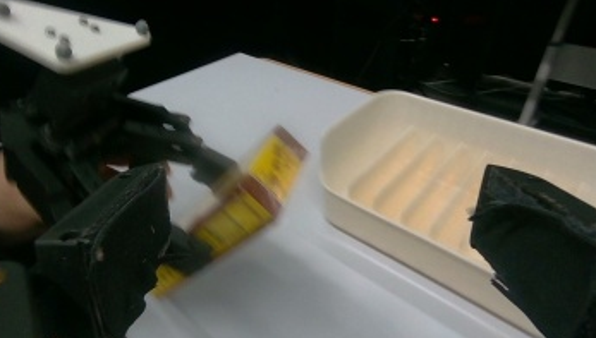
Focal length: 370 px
The box @ (x=241, y=206): more than 300 millimeters from the lens or not? -> No
Of the point at (x=304, y=277) and the white tray @ (x=366, y=144), which sits deeper in the scene? -> The white tray @ (x=366, y=144)
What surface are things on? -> A plain white tabletop
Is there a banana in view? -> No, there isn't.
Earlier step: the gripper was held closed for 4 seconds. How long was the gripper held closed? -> The gripper was held closed for 4 seconds.
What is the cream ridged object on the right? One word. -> Tray
Tell me the distance between the box @ (x=241, y=206) and the white tray @ (x=366, y=144). -> 250 millimeters
Along the viewing direction, how far away is the point at (x=122, y=43)? -> 177 millimeters
